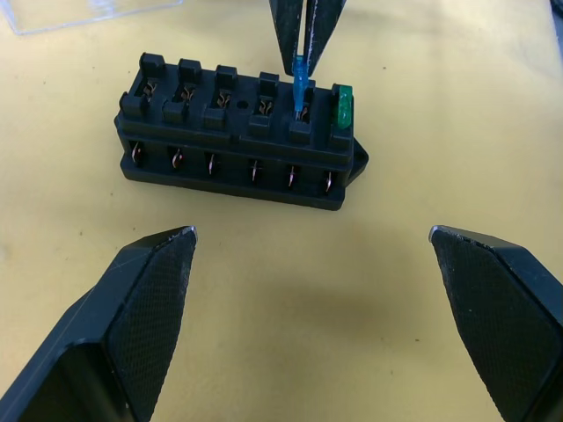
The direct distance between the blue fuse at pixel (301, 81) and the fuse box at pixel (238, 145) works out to three centimetres.
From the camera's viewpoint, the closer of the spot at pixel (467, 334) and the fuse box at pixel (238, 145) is the spot at pixel (467, 334).
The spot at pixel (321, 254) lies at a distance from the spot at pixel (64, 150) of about twelve centimetres.
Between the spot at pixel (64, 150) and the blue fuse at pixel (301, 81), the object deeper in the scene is the spot at pixel (64, 150).
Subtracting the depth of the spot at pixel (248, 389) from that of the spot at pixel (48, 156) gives four centimetres.
